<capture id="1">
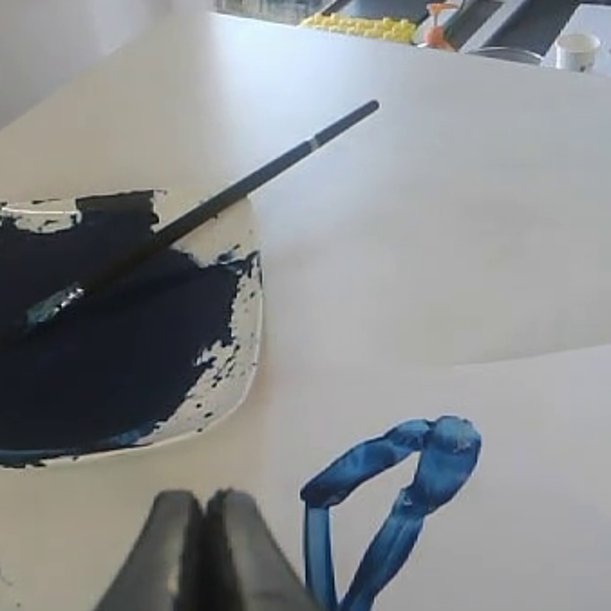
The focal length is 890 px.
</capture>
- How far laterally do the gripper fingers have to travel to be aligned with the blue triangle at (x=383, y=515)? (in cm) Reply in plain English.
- It's 8.9 cm right.
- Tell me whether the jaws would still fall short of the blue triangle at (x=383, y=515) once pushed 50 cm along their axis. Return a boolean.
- False
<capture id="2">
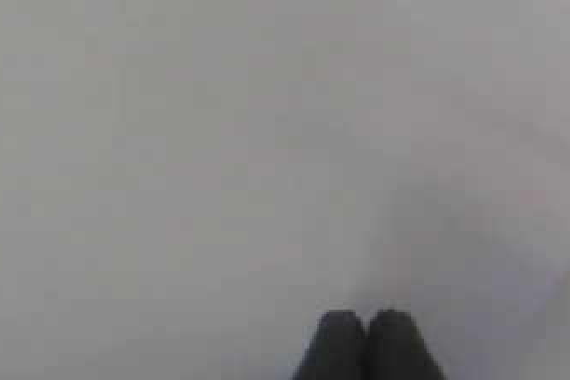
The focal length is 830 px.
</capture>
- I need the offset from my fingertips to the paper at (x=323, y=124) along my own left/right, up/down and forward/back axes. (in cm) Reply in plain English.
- Go 0.7 cm left, 2.6 cm up and 3.4 cm forward.
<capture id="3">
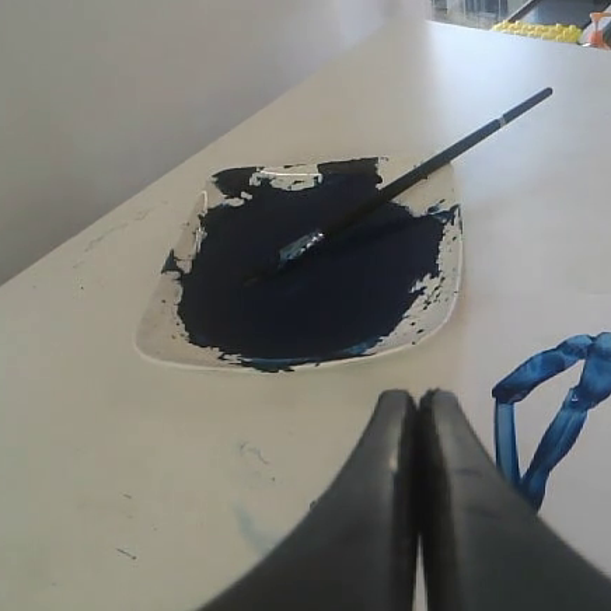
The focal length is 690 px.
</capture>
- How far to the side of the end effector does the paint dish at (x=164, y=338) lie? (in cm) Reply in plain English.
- Estimate: 17.1 cm left.
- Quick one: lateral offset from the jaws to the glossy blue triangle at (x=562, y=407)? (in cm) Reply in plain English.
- It's 9.3 cm right.
